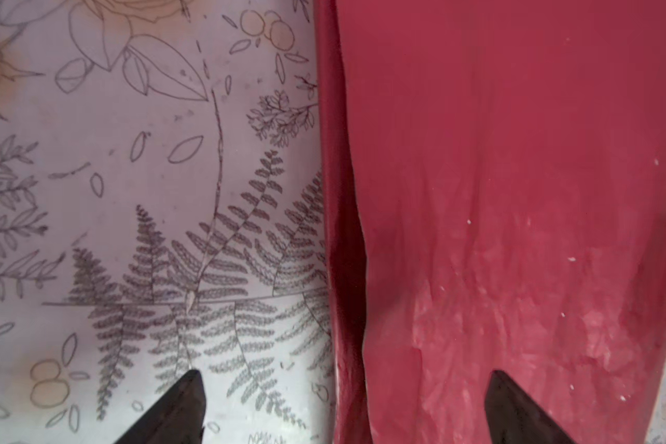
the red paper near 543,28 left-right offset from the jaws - Right by 0.080m.
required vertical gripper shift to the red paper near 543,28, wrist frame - Up by 0.079m.
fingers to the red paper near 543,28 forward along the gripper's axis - 0.089m.
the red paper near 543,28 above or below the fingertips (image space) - Above.
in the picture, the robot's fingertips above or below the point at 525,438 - Above.
